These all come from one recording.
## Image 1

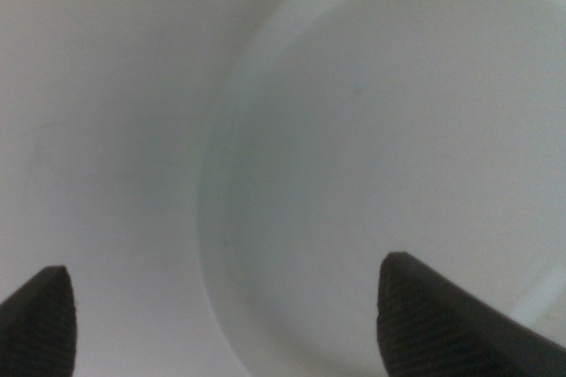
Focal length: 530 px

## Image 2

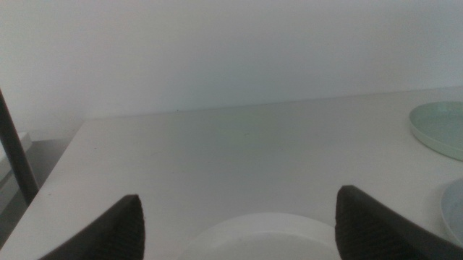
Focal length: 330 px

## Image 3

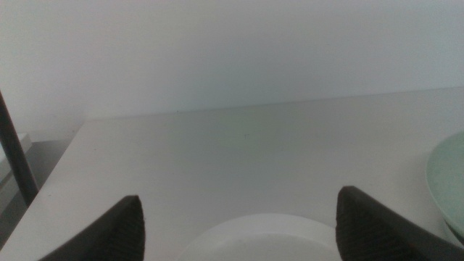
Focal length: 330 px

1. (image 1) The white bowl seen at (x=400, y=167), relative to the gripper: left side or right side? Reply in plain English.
Hmm, right.
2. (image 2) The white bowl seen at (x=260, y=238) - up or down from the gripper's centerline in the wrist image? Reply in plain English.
Camera frame says down.
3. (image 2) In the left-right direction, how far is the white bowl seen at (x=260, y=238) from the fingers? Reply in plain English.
My estimate is 2.7 centimeters to the right.
